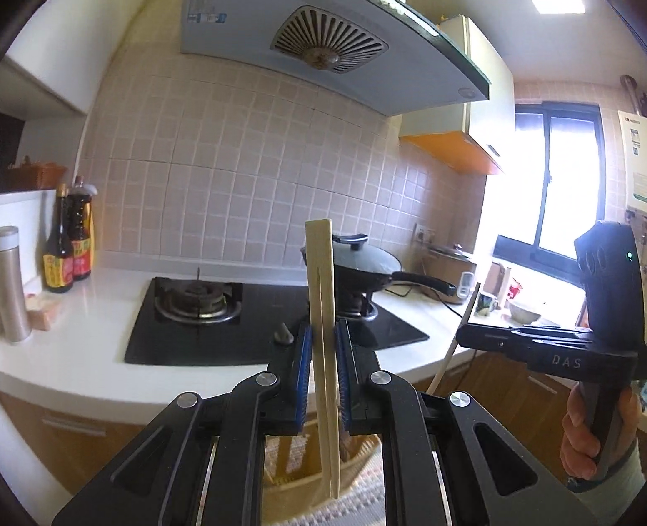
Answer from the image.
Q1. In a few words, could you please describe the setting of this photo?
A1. A kitchen with a white countertop

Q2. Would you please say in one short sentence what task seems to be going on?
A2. Someone seems to be using a hand-held gripper to pick up or put away a pair of chopsticks.

Q3. Between the spot at (300, 462) and the surface at (356, 83), how far is it in meters? Return JSON.
A3. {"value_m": 1.087}

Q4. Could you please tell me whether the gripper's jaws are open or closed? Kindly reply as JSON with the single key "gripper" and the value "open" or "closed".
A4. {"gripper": "closed"}

Q5. How far away does the surface at (539, 224) sit from the point where this was shot in meters? Return JSON.
A5. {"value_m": 1.128}

